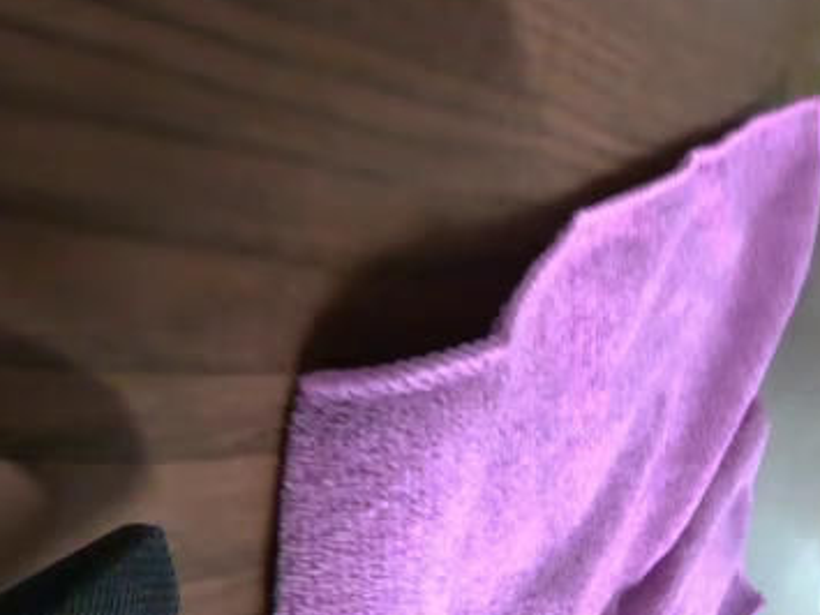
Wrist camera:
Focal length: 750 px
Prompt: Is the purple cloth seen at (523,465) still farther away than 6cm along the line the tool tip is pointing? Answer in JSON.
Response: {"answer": true}

